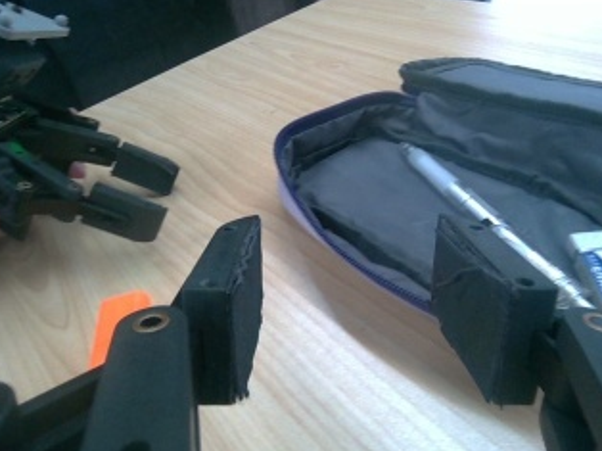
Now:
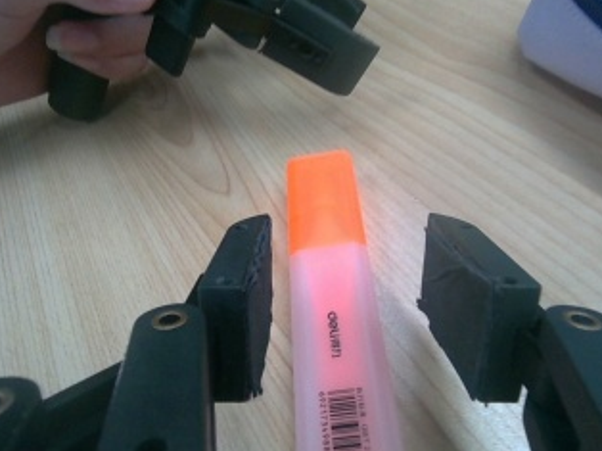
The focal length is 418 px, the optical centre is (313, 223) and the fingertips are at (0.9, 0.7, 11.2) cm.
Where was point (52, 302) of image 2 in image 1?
out of view
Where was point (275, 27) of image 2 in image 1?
[83, 208]
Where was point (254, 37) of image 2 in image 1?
[70, 216]
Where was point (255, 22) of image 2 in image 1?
[68, 207]
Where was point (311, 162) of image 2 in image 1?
[115, 301]
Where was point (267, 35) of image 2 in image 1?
[80, 213]
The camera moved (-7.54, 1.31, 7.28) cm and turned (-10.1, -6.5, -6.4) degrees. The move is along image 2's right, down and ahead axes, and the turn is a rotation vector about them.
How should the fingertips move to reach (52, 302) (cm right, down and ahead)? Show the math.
Match in image 1: out of view, so can't triangulate
Depth by eye ≈ 14.9 cm
Right of the camera = (x - centre x) · depth / focal length = (52 - 313) · 14.9 / 418 = -9.3 cm
Down from the camera = (y - centre y) · depth / focal length = (302 - 223) · 14.9 / 418 = 2.8 cm
From the fingertips = (right, down, depth) - fingertips = (-9.3, 2.8, 14.9) - (0.9, 0.7, 11.2) = (-10.2, 2.1, 3.7) cm
Between the fingers? no
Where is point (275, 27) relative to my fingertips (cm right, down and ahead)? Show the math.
Match in image 1: (83, 208)
Lens distortion: small
With the camera's turn undone = (83, 208) rotated by (10.1, 6.5, 6.4) degrees = (143, 113)
Shift in x = 143 - 275 = -132 px
Pixels from centre = 143 - 313 = -170 px
Depth = (focal length · move right - pixels from centre · move ahead) / shift = (418 · (-7.54) - (-170) · 7.28) / (-132) = (-3151.72 - (-1237.6)) / (-132) = -1914.12 / (-132) = 14.5 cm
Right of the camera = (x - centre x) · depth / focal length = (275 - 313) · 14.5 / 418 = -1.3 cm
Down from the camera = (y - centre y) · depth / focal length = (27 - 223) · 14.5 / 418 = -6.8 cm
From the fingertips = (right, down, depth) - fingertips = (-1.3, -6.8, 14.5) - (0.9, 0.7, 11.2) = (-2.2, -7.5, 3.3) cm
Between the fingers? no
